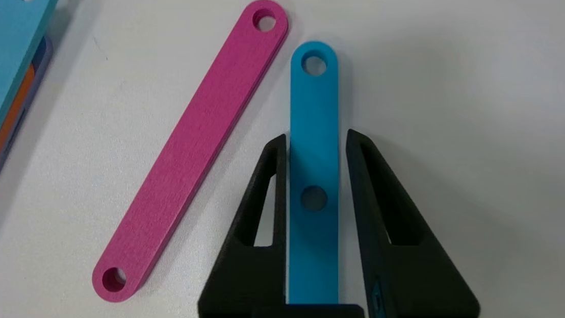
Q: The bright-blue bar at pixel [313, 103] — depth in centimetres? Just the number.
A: 12.2
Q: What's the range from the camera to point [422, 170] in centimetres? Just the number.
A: 12.7
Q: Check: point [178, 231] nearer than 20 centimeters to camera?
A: Yes.
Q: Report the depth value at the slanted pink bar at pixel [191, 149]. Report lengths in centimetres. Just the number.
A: 12.5
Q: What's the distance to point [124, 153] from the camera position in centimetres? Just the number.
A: 13.4
